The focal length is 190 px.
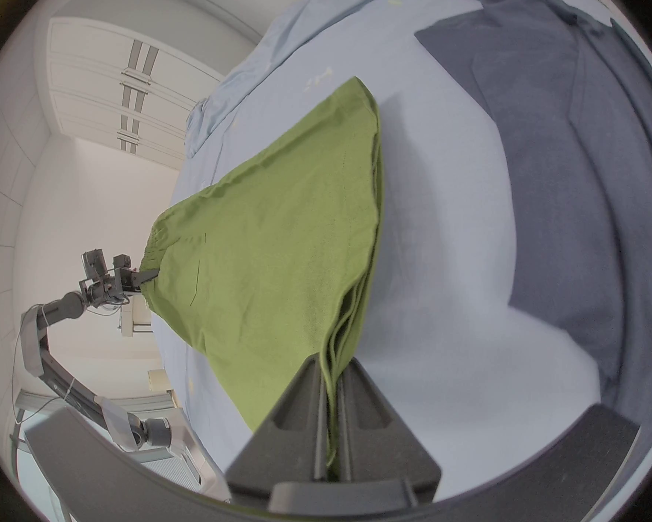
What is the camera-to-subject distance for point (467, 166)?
0.298ft

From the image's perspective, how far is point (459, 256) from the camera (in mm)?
90

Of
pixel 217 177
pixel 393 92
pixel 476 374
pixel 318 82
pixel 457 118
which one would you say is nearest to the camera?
pixel 476 374

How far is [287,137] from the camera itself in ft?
0.59

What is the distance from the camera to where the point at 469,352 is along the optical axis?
79mm

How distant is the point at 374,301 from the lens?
117 millimetres

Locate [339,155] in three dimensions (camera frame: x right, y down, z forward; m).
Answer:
(0.011, -0.087, 0.146)

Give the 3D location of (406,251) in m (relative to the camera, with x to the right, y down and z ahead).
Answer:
(0.048, -0.006, 0.109)

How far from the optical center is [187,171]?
2.448 ft

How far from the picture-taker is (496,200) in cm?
8.0

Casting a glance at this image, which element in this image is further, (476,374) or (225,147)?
(225,147)

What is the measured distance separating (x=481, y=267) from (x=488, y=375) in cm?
5.7

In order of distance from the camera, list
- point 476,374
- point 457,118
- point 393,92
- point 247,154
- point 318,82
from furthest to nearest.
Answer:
point 247,154 > point 318,82 > point 393,92 > point 457,118 > point 476,374

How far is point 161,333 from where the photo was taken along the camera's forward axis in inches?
22.49

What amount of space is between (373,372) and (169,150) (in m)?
2.34

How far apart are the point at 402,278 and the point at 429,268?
1.7cm

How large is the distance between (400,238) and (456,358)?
7.6 centimetres

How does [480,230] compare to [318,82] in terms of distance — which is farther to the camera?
[318,82]

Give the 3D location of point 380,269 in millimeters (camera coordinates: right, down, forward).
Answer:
(35, 6, 118)

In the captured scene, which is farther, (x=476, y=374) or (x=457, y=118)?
(x=457, y=118)

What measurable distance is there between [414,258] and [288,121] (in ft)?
0.80

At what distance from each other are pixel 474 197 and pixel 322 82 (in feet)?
0.79

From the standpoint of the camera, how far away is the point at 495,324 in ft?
0.24
